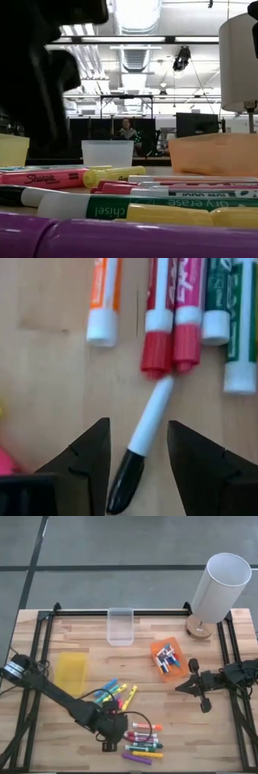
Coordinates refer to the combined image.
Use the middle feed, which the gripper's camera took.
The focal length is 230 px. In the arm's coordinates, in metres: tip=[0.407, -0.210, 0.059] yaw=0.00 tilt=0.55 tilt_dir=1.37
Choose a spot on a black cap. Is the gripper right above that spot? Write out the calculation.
Black cap: pixel (127, 480)
Where the gripper would land: (129, 430)
Offset right in the picture: about -0.002 m
Offset up in the picture: about -0.030 m
Picture right, in the arm's axes = (cos(yaw), sin(yaw)) = (cos(0.00), sin(0.00)) = (1.000, 0.000)
Picture up, in the arm's axes = (-sin(yaw), cos(yaw)) = (0.000, 1.000)
Move = offset right * picture right + offset up * picture up = -0.002 * (1.000, 0.000) + (-0.030) * (0.000, 1.000) = (-0.002, -0.030) m
Target = tip + move = (0.407, -0.210) + (-0.002, -0.030) = (0.405, -0.240) m
Distance to move = sqrt((-0.002)^2 + (-0.030)^2) = 0.030 m
Lined up (within 0.02 m)? 0.030 >= 0.02, so no
